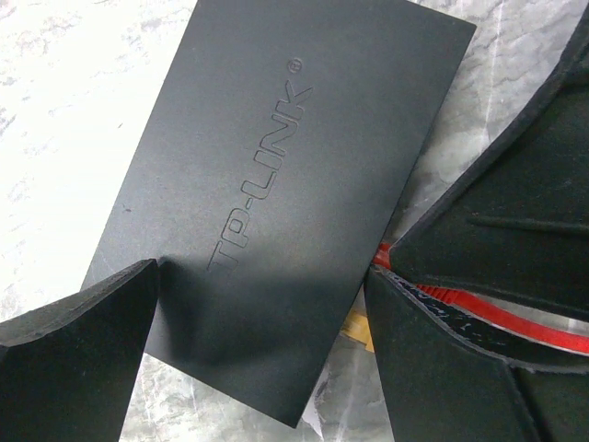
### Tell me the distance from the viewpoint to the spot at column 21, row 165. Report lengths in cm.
18.3 centimeters.

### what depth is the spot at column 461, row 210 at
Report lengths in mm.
120 millimeters.

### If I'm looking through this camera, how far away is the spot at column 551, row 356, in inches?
2.7 inches.

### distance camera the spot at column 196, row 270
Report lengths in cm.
14.8 centimeters.

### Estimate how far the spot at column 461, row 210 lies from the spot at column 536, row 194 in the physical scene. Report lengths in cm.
2.0 centimeters.

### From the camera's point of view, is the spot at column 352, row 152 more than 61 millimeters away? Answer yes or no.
Yes.

